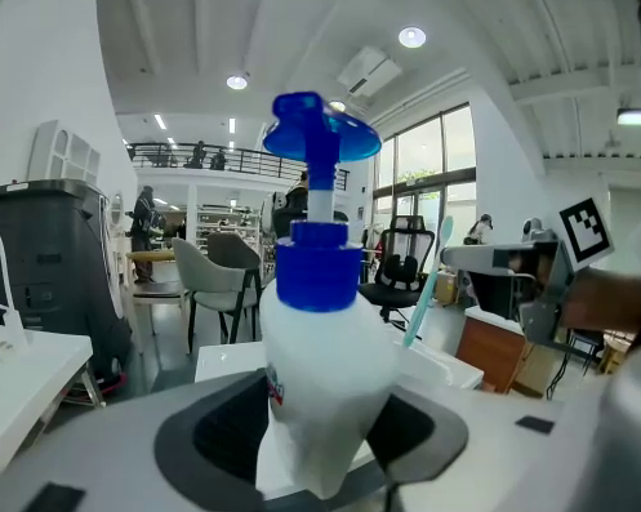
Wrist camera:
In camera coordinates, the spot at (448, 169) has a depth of 3950 mm.
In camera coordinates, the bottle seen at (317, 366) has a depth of 63 mm.
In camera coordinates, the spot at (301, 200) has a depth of 1300 mm.
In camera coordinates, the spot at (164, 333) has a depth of 1229 mm.
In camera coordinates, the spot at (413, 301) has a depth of 1416 mm.
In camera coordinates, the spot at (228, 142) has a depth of 5424 mm.
